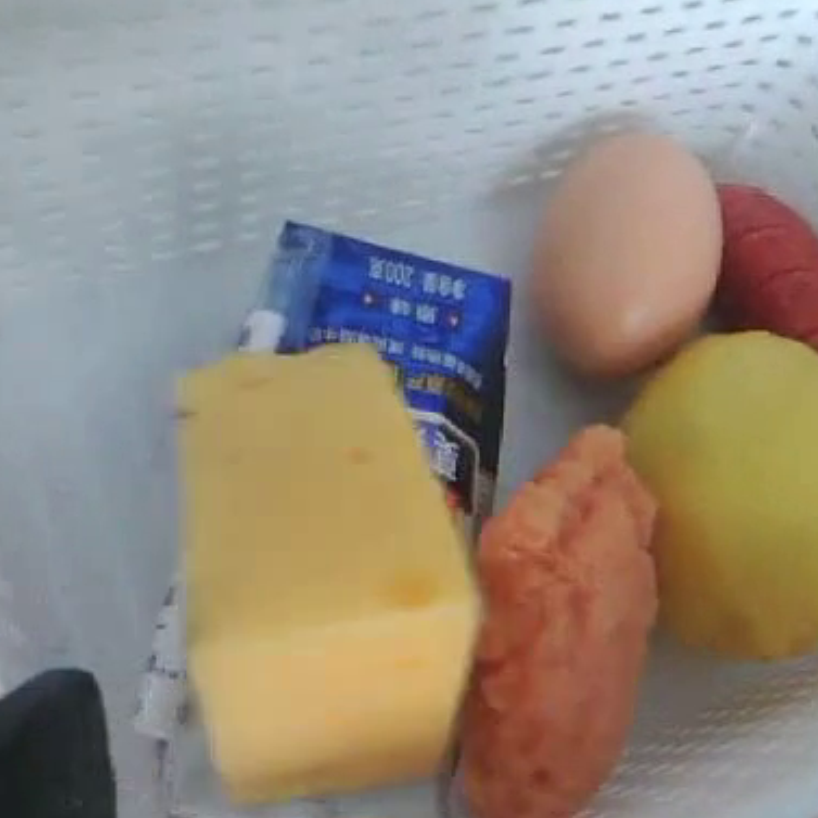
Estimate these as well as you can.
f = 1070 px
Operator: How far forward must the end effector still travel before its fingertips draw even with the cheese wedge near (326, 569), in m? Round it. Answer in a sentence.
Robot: Moving straight along its axis, the tool tip reaches the level of the cheese wedge near (326, 569) after 0.02 m.
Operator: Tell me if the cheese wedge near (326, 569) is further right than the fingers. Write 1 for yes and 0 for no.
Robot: 0
